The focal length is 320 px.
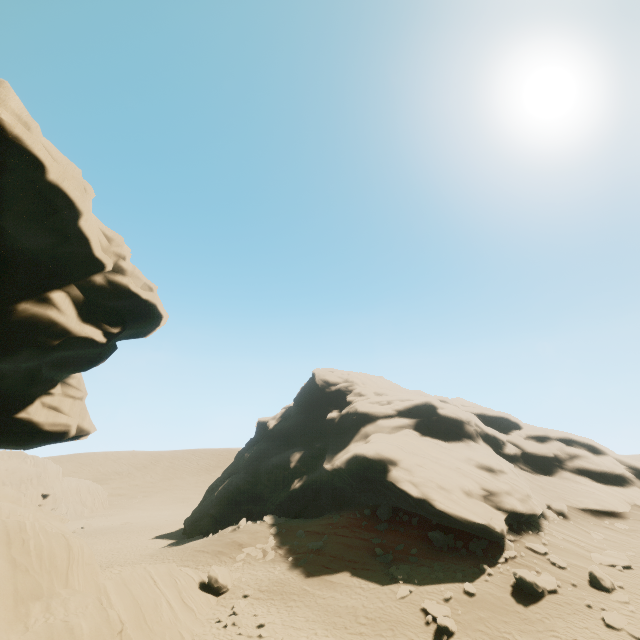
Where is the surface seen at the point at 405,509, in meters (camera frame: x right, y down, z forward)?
(6.82, 15.11, 25.52)

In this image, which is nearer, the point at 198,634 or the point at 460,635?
the point at 460,635

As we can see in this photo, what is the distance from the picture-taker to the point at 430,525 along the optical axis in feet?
76.3

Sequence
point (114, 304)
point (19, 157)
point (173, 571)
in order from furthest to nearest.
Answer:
point (173, 571)
point (114, 304)
point (19, 157)

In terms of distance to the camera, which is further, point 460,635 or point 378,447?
point 378,447

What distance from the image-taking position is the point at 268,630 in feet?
52.0

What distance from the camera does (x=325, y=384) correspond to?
48219 millimetres

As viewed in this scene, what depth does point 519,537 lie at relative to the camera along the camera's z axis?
2103 cm

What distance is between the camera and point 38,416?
9.73 m

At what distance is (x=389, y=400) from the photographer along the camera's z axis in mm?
39719

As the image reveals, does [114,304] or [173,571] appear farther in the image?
[173,571]

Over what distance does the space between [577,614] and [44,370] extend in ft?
80.4

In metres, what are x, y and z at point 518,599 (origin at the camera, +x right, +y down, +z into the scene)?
(10.11, 14.23, 16.30)

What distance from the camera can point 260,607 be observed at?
1852 cm

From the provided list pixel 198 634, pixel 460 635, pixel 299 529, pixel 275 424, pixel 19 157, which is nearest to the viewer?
pixel 19 157

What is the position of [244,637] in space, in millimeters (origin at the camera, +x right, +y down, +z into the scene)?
(-3664, 15410, 15531)

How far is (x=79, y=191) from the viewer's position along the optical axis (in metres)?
7.43

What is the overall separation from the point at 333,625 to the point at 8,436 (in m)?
16.8

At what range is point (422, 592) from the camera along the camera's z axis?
17391 millimetres

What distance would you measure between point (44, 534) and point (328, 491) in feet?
71.3

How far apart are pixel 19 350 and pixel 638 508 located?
4229cm

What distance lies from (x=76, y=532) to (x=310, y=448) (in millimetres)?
38940

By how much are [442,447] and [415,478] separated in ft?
20.6
